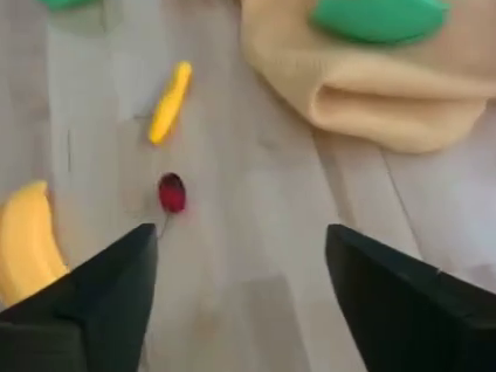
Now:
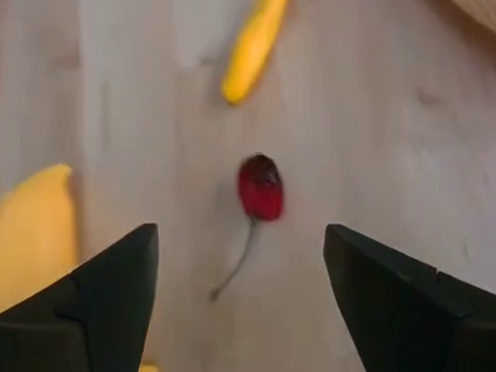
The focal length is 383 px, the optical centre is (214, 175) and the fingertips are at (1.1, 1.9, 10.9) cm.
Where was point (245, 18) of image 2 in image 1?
[161, 92]
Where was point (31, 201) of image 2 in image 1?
[26, 205]
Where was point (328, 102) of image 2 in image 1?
[211, 144]
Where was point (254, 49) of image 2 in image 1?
[168, 112]
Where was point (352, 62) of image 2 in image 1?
[225, 122]
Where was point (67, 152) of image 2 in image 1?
[41, 173]
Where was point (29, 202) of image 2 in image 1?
[25, 205]
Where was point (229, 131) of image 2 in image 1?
[153, 161]
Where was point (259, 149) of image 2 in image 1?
[171, 170]
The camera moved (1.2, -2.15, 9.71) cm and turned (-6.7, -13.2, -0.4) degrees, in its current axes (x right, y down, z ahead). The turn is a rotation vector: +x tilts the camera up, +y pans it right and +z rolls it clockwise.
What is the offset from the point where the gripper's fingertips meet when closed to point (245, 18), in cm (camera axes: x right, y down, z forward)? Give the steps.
Match in image 1: (161, 92)
Lens distortion: small
Without the rotation = (161, 92) rotated by (6.7, 13.2, 0.4) degrees = (250, 44)
Parallax in y = 44 − 18 = 26 px
Pixels from centre = 44 − 175 = -131 px
Depth = (focal length × move down − pixels from centre × move ahead) / parallax = (383 × (-2.15) − (-131) × 9.71) / 26 = (-823.45 − (-1272.01)) / 26 = 448.56 / 26 = 17.3 cm
Right of the camera = (x − centre x) × depth / focal length = (245 − 214) × 17.3 / 383 = 1.4 cm
Down from the camera = (y − centre y) × depth / focal length = (18 − 175) × 17.3 / 383 = -7.1 cm
From the fingertips = (right, down, depth) − fingertips = (1.4, -7.1, 17.3) − (1.1, 1.9, 10.9) = (0.3, -9.0, 6.4) cm
Between the fingers? no
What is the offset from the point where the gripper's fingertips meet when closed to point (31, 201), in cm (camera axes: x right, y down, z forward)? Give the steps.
Match in image 1: (26, 205)
Lens distortion: small
Without the rotation = (26, 205) rotated by (6.7, 13.2, 0.4) degrees = (126, 158)
Parallax in x = 126 − 31 = 95 px
Pixels from centre = 126 − 214 = -88 px
Depth = (focal length × move right − pixels from centre × move ahead) / parallax = (383 × 1.2 − (-88) × 9.71) / 95 = (459.6 − (-854.48)) / 95 = 1314.08 / 95 = 13.8 cm
Right of the camera = (x − centre x) × depth / focal length = (31 − 214) × 13.8 / 383 = -6.6 cm
Down from the camera = (y − centre y) × depth / focal length = (201 − 175) × 13.8 / 383 = 0.9 cm
From the fingertips = (right, down, depth) − fingertips = (-6.6, 0.9, 13.8) − (1.1, 1.9, 10.9) = (-7.7, -1.0, 2.9) cm
Between the fingers? no
